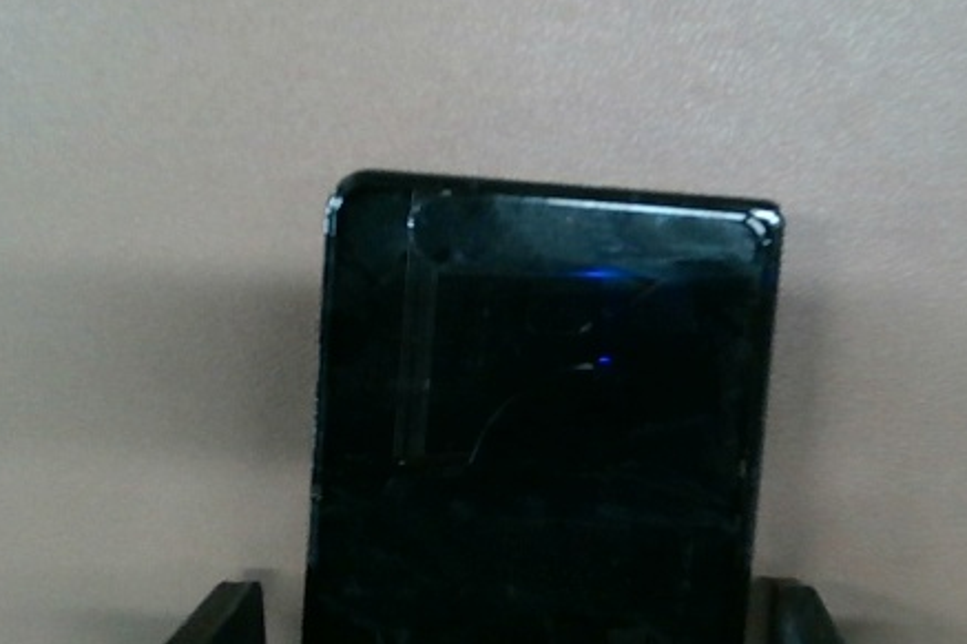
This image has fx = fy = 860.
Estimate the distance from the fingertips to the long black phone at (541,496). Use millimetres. roughly 44 millimetres
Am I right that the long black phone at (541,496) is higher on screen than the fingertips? yes
